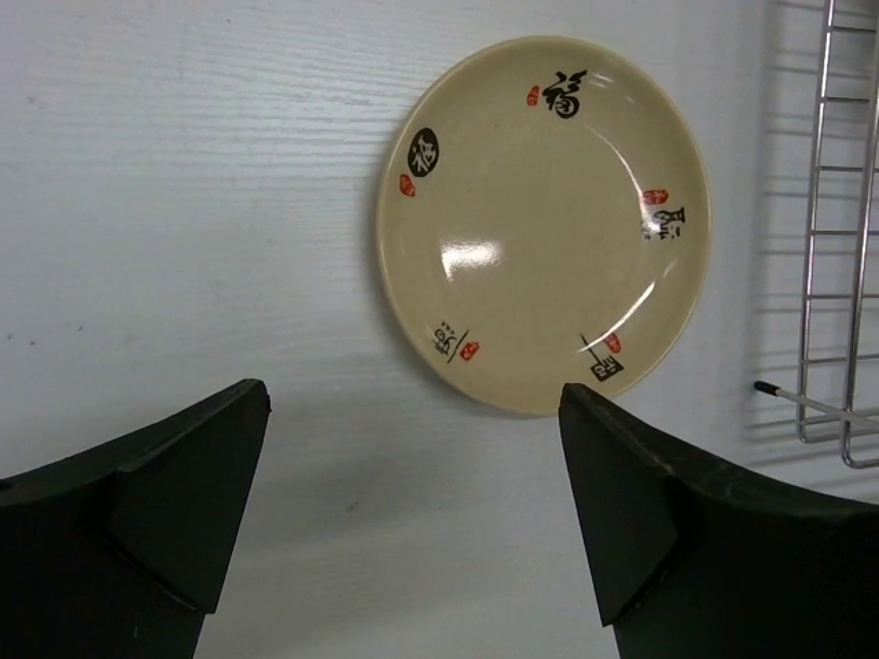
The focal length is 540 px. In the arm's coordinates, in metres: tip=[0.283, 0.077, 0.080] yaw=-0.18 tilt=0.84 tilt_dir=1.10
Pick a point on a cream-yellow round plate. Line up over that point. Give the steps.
Cream-yellow round plate: at (544, 213)
Going straight down, the gripper lands at: (362, 360)
Error right in the image ≈ 0.077 m
Error up in the image ≈ 0.061 m
Image right, in the arm's axes = (cos(yaw), sin(yaw)) = (cos(-0.18), sin(-0.18)) = (0.984, -0.179)
Image up, in the arm's axes = (-sin(yaw), cos(yaw)) = (0.179, 0.984)
Move = error right × image right + error up × image up = 0.077 × (0.984, -0.179) + 0.061 × (0.179, 0.984) = (0.087, 0.046) m
Goal = tip + move = (0.283, 0.077) + (0.087, 0.046) = (0.370, 0.123) m
Length of the move = √(0.087² + 0.046²) = 0.098 m
Lined up before the move (within 0.02 m)? 0.098 ≥ 0.02, so no
